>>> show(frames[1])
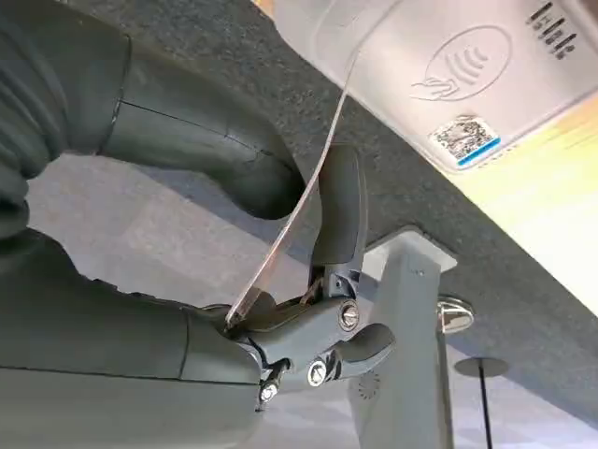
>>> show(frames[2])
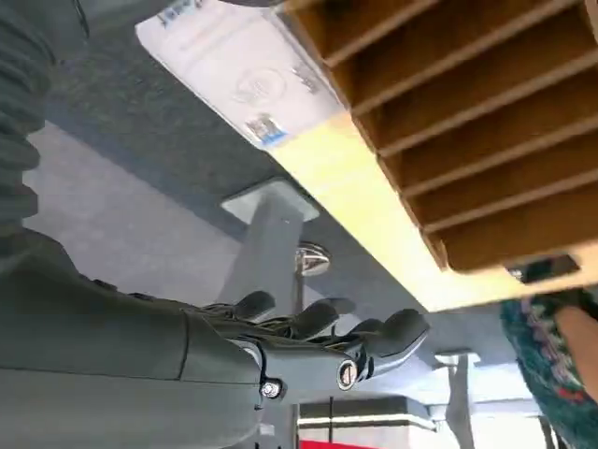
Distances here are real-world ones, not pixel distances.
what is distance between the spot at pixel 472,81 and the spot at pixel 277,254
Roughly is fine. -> 4 feet
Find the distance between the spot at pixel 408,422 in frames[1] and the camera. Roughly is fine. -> 4 feet
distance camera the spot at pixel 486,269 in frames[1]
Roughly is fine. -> 5 feet
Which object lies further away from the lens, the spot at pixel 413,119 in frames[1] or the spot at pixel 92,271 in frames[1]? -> the spot at pixel 92,271 in frames[1]
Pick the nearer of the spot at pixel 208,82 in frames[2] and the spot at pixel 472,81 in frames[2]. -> the spot at pixel 472,81 in frames[2]
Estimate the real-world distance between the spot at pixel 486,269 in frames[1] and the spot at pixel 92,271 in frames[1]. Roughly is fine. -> 6 feet
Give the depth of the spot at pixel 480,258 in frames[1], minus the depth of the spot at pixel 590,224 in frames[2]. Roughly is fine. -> 4 feet
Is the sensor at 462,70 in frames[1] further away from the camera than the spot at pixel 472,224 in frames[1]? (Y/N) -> N
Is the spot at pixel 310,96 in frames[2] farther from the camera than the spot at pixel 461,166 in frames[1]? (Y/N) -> Y
